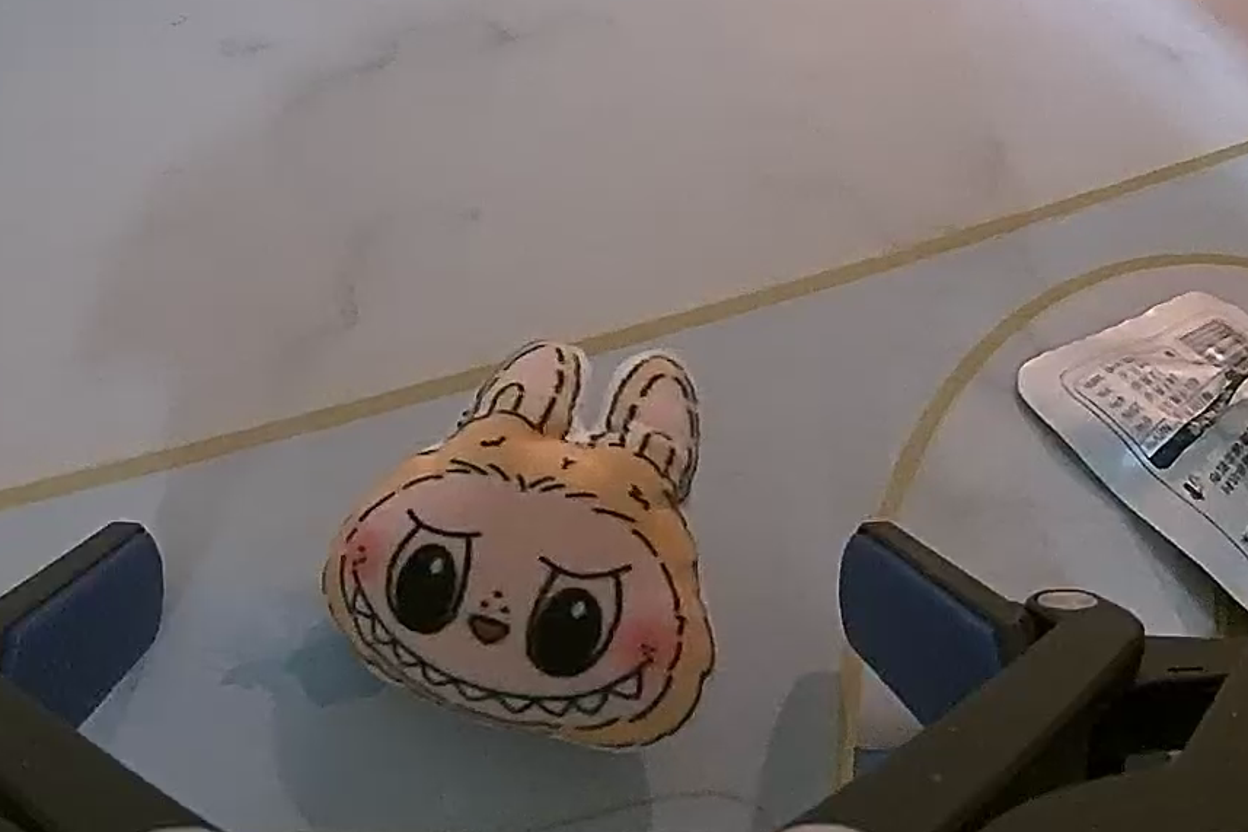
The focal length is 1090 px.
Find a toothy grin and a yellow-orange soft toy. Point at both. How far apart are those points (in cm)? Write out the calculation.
Toothy grin: pixel (398, 660), depth ≈ 13.6 cm
Yellow-orange soft toy: pixel (519, 574), depth ≈ 13.2 cm
Gap in the image plane ≈ 2.0 cm
Depth gap = 13.6 − 13.2 = 0.4 cm
Straight-line distance = √(gap in the image plane² + depth gap²) = √(2.0² + 0.4²) = 2.0 cm
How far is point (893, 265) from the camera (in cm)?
21.1
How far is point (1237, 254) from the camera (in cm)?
22.3
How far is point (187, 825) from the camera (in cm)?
6.4
